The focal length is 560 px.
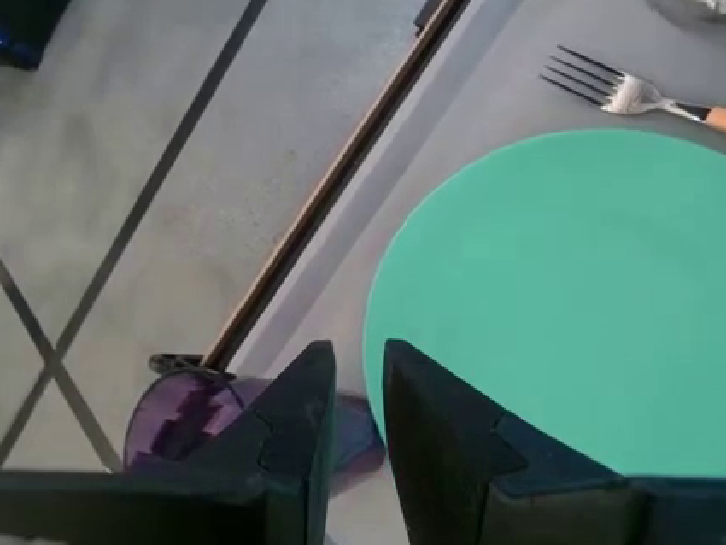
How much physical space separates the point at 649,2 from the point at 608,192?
12.1 centimetres

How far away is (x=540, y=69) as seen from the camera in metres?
0.375

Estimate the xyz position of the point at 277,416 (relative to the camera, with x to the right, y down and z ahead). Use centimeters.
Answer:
(-1.1, 1.9, 7.2)

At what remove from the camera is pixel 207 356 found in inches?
17.87

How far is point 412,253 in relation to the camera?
378mm

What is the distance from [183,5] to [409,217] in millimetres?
1942

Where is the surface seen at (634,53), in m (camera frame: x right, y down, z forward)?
(0.162, -0.132, 0.351)

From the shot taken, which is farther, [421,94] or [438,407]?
[421,94]

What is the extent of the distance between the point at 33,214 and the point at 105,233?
0.547 m

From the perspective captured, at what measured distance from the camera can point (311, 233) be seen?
0.423m

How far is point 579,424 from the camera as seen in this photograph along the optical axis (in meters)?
0.332

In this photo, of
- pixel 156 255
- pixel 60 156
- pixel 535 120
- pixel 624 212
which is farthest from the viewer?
pixel 60 156

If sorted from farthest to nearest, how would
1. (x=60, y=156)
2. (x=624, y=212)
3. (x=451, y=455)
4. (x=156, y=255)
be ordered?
(x=60, y=156) → (x=156, y=255) → (x=624, y=212) → (x=451, y=455)

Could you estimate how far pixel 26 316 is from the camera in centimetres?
219.8

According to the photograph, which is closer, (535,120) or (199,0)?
(535,120)

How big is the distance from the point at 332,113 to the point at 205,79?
56.8cm

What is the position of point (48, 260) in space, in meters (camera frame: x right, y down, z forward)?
(-1.305, -0.050, 2.160)

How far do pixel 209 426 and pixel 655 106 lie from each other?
311 mm

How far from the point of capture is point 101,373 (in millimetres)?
1900

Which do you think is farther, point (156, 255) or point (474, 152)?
point (156, 255)

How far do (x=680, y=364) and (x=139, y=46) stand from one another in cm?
220.7

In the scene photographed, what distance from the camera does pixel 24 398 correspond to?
2122mm

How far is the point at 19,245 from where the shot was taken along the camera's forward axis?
2.292 meters
